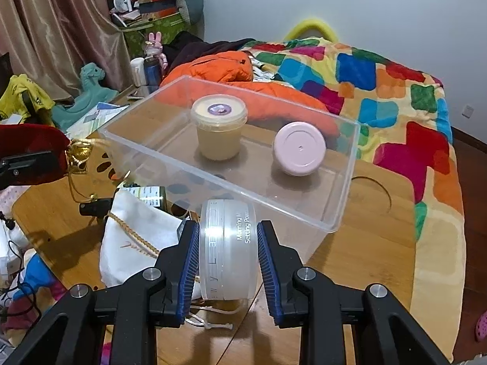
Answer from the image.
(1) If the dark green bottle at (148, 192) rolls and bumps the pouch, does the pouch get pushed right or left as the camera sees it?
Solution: Left.
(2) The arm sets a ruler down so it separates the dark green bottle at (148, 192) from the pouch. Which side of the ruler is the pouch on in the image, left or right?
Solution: Left.
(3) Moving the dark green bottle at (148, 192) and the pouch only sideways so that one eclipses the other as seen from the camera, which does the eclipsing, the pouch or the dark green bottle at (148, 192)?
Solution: The pouch.
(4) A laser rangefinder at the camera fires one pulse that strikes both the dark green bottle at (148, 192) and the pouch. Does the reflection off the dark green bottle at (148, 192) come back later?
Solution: Yes.
